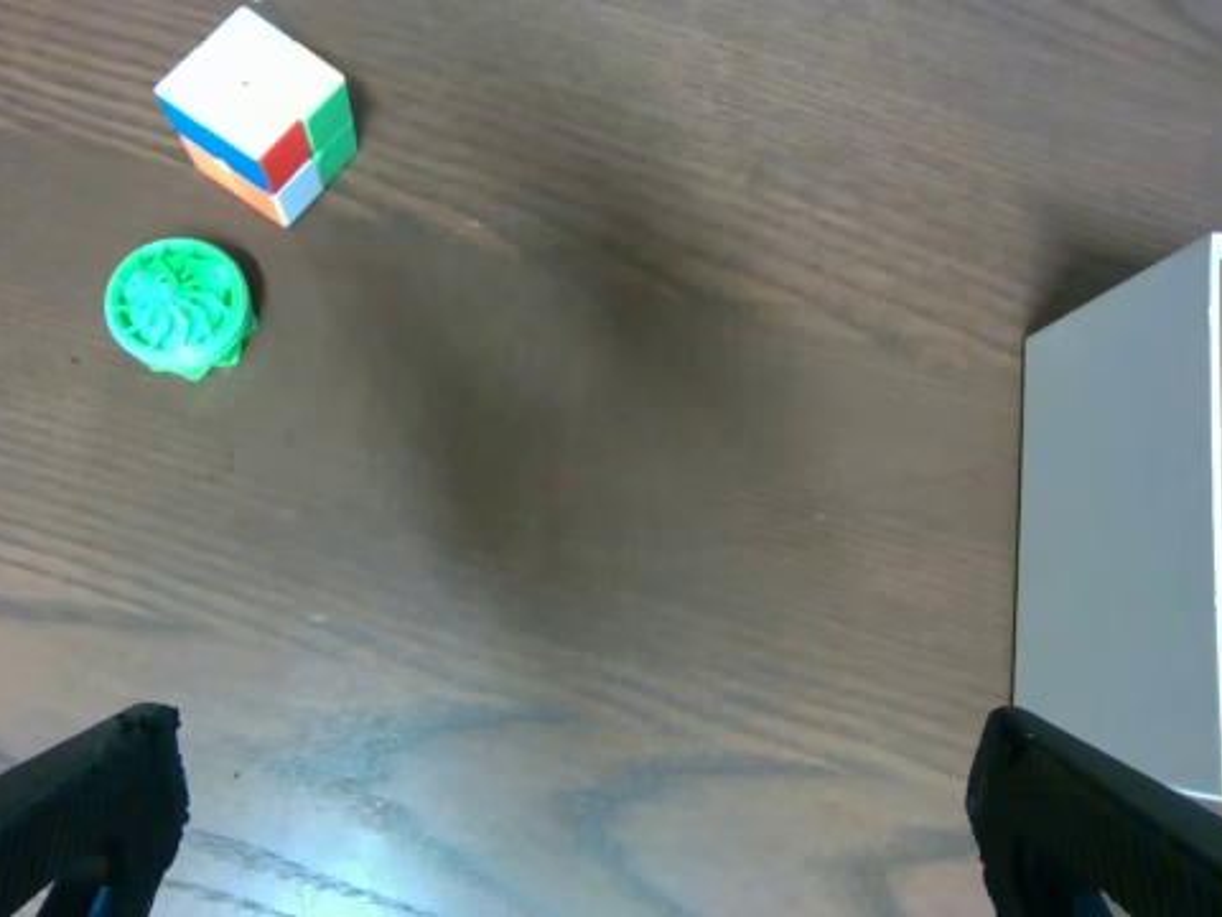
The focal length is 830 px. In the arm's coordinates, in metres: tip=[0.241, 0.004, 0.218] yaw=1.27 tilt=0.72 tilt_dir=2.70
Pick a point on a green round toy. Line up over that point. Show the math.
Green round toy: at (179, 306)
Going straight down, the gripper lands at: (485, 700)
Error right in the image ≈ -0.123 m
Error up in the image ≈ 0.142 m
Image right, in the arm's axes = (cos(yaw), sin(yaw)) = (cos(1.27), sin(1.27)) = (0.296, 0.955)
Image up, in the arm's axes = (-sin(yaw), cos(yaw)) = (-0.955, 0.296)
Move = error right · image right + error up · image up = -0.123 · (0.296, 0.955) + 0.142 · (-0.955, 0.296) = (-0.172, -0.075) m
New position = tip + move = (0.241, 0.004) + (-0.172, -0.075) = (0.069, -0.071) m
Length of the move = √((-0.172)² + (-0.075)²) = 0.188 m
Already lined up (within 0.02 m)? 0.188 ≥ 0.02, so no
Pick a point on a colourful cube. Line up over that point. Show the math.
Colourful cube: at (250, 98)
Going straight down, the gripper lands at: (485, 700)
Error right in the image ≈ -0.098 m
Error up in the image ≈ 0.215 m
Image right, in the arm's axes = (cos(yaw), sin(yaw)) = (cos(1.27), sin(1.27)) = (0.296, 0.955)
Image up, in the arm's axes = (-sin(yaw), cos(yaw)) = (-0.955, 0.296)
Move = error right · image right + error up · image up = -0.098 · (0.296, 0.955) + 0.215 · (-0.955, 0.296) = (-0.234, -0.030) m
New position = tip + move = (0.241, 0.004) + (-0.234, -0.030) = (0.007, -0.026) m
Length of the move = √((-0.234)² + (-0.030)²) = 0.236 m
Already lined up (within 0.02 m)? 0.236 ≥ 0.02, so no
